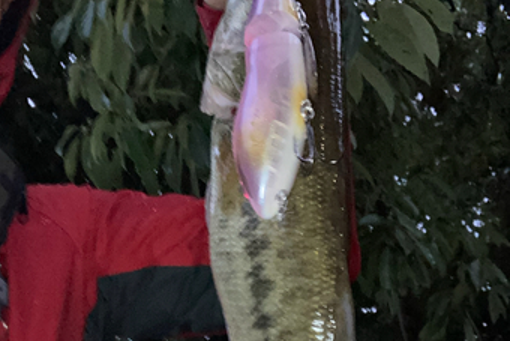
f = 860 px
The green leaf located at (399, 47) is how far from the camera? About 1.00 m
